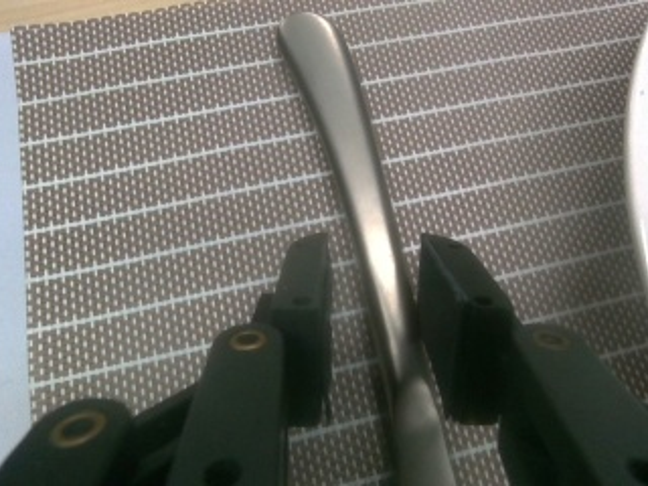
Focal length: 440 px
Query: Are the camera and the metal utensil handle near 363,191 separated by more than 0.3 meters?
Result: No
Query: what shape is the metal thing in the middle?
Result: It's long and slender, with a rounded, slightly wider end at the top.
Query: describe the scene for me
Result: A shiny metal utensil lies on a grey-brown woven mat with pale stripes, between two dark gripper fingers. The curved edge of something white shows at the right, and there's a pale blue strip along the left with a bit of light wood-coloured surface at the top.
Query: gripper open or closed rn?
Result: It's open, with a gap between the two fingers.
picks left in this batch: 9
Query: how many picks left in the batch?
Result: 9 picks left
